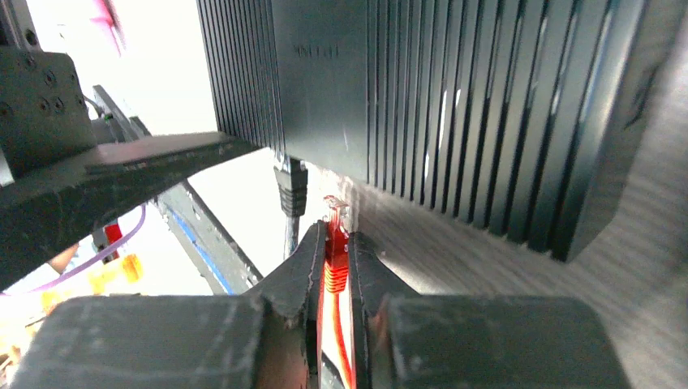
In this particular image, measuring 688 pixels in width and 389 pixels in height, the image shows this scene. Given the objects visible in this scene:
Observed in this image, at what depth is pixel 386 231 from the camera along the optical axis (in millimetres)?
138

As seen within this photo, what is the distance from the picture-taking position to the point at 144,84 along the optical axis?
12.50 inches

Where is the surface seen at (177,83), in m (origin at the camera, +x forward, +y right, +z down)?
(0.254, -0.123, -0.082)

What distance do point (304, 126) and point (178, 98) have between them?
0.201 meters

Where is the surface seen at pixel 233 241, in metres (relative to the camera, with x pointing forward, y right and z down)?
(0.275, -0.089, 0.036)

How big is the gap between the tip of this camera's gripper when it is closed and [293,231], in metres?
0.032

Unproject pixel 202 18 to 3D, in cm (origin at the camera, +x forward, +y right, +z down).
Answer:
(13.3, -5.5, -6.8)

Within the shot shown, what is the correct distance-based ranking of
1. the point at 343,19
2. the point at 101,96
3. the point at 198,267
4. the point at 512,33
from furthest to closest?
1. the point at 101,96
2. the point at 198,267
3. the point at 343,19
4. the point at 512,33

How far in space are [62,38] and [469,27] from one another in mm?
746

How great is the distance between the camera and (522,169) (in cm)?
6.5

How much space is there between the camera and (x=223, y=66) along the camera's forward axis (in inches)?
5.19

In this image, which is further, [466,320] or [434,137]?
[434,137]

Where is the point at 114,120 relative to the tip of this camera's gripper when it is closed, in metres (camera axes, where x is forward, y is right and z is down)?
(0.264, -0.272, -0.107)

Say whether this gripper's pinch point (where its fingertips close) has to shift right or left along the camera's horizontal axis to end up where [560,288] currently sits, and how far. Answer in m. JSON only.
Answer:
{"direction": "right", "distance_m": 0.061}

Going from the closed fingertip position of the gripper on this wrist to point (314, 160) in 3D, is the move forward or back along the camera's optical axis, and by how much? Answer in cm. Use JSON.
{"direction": "back", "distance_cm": 4.2}

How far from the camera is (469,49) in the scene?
64 millimetres

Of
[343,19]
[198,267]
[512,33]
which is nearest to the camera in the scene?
[512,33]

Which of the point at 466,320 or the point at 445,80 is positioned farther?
the point at 445,80

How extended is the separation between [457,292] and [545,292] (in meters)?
0.033

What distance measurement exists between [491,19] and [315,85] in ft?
0.164

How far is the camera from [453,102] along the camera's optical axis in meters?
0.069

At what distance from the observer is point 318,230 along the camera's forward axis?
0.136 m

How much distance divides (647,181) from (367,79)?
0.064 meters

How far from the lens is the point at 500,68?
61mm

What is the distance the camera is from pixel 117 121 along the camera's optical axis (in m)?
0.412
